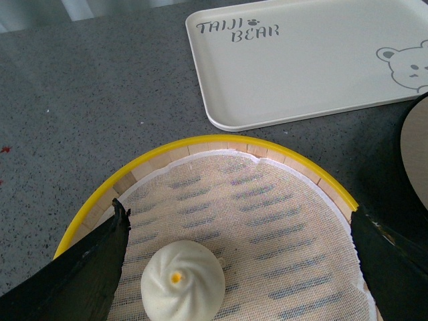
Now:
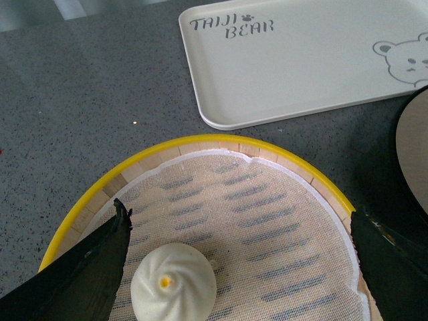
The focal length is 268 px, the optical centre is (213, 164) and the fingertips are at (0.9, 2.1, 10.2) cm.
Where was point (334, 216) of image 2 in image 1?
[341, 216]
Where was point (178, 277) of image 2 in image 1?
[188, 273]
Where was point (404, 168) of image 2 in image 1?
[408, 171]
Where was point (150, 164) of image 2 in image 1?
[159, 164]
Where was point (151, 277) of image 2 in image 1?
[162, 273]
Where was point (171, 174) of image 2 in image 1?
[179, 174]
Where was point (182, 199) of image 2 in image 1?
[191, 198]
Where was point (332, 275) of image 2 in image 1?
[338, 274]
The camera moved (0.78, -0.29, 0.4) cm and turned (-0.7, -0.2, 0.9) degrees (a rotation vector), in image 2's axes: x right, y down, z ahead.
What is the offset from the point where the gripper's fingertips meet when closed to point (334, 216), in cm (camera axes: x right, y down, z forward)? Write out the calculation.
Same point in image 1: (341, 216)
Lens distortion: small
Corrected for the turn = (341, 216) rotated by (0.7, 0.2, -0.9) degrees = (343, 211)
Disparity in x = 343 - 334 = 9 px, too small to triangulate
Depth ≈ 19.0 cm
Right of the camera = (x - centre x) · depth / focal length = (334 - 213) · 19.0 / 268 = 8.6 cm
Down from the camera = (y - centre y) · depth / focal length = (216 - 164) · 19.0 / 268 = 3.7 cm
Offset = (right, down, depth) - fingertips = (8.6, 3.7, 19.0) - (0.9, 2.1, 10.2) = (7.7, 1.6, 8.8) cm
Would closing now pinch that exact spot? no
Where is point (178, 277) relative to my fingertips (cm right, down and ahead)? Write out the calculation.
Same point in image 1: (188, 273)
Lens distortion: small
Corrected for the turn = (188, 273) rotated by (0.7, 0.2, -0.9) degrees = (191, 270)
Disparity in x = 191 - 178 = 13 px
Pixels from centre = 191 - 213 = -22 px
Depth = (focal length · move right - pixels from centre · move ahead) / disparity = (268 · 0.78 - (-22) · 0.4) / 13 = (209.04 - (-8.8)) / 13 = 217.84 / 13 = 16.8 cm
Right of the camera = (x - centre x) · depth / focal length = (178 - 213) · 16.8 / 268 = -2.2 cm
Down from the camera = (y - centre y) · depth / focal length = (277 - 164) · 16.8 / 268 = 7.1 cm
Offset = (right, down, depth) - fingertips = (-2.2, 7.1, 16.8) - (0.9, 2.1, 10.2) = (-3.1, 5.0, 6.6) cm
Would closing now pinch that exact spot? no
